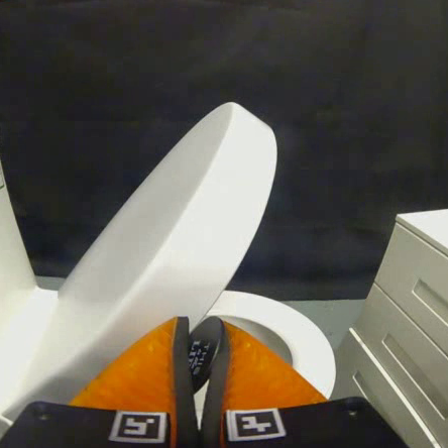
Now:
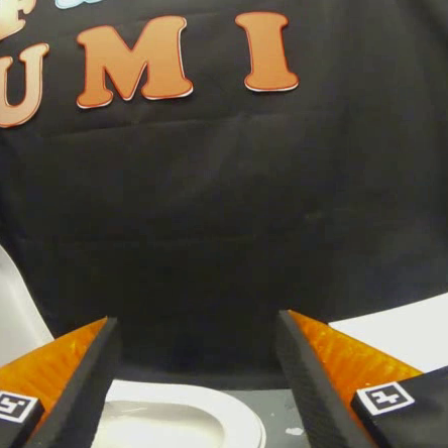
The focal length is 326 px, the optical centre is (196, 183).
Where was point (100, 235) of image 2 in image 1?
[92, 116]
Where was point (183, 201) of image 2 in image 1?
[192, 83]
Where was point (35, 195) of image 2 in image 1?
[20, 72]
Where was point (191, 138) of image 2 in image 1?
[211, 20]
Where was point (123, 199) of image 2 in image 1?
[125, 76]
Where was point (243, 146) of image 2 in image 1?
[265, 36]
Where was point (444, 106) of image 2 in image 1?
out of view
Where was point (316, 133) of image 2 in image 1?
[337, 39]
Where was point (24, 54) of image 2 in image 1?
out of view
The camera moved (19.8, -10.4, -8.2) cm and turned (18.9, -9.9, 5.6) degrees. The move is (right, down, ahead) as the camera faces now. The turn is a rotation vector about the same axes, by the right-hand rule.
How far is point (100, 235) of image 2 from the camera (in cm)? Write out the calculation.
In image 1: (92, 116)
Lens distortion: too large to triangulate
Estimated depth ≈ 120.2 cm
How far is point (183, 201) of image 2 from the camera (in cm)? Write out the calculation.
In image 1: (192, 83)
Lens distortion: too large to triangulate
Estimated depth ≈ 115.6 cm
